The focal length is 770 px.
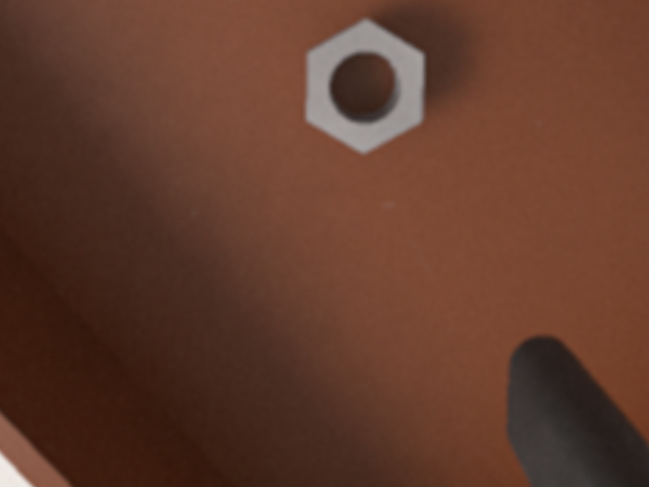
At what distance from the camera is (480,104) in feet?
0.75

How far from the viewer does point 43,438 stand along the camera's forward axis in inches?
7.83

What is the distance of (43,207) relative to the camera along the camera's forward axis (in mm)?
238

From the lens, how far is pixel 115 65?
225 mm

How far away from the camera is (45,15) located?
22.0 centimetres

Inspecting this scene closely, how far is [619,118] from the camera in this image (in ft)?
0.75

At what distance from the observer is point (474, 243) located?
0.794 ft

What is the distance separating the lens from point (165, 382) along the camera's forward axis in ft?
0.84

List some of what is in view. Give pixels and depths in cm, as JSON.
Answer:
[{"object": "nut", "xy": [363, 126], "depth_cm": 21.3}, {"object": "bin", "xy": [277, 315], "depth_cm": 25.0}]
